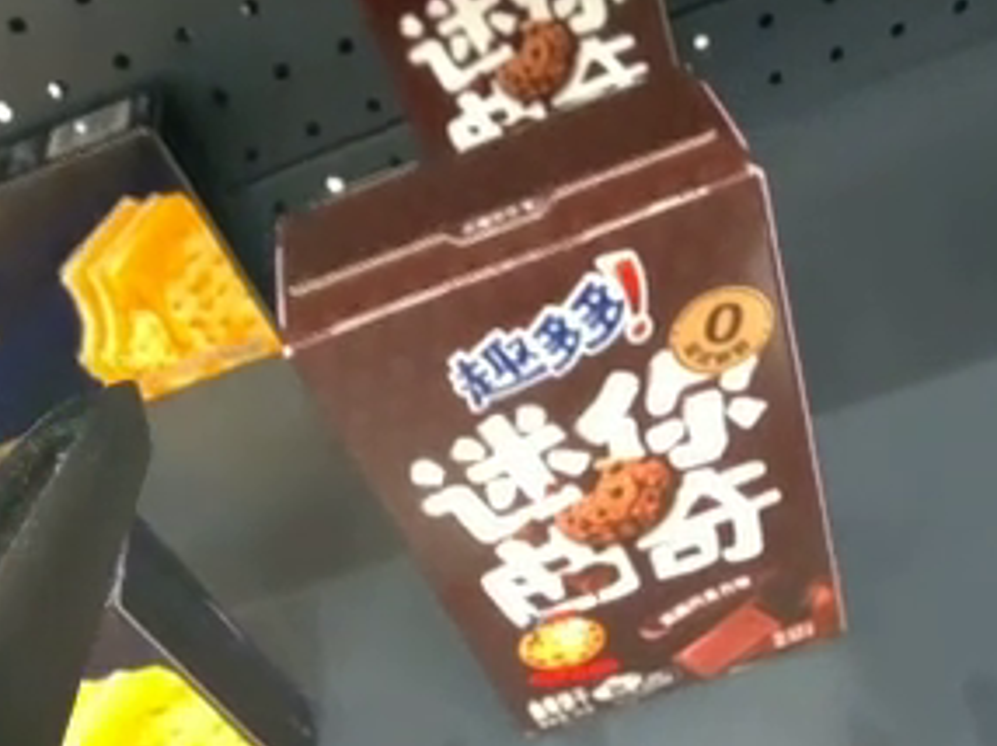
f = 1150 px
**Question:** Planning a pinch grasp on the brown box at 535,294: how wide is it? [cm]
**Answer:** 8.7 centimetres.

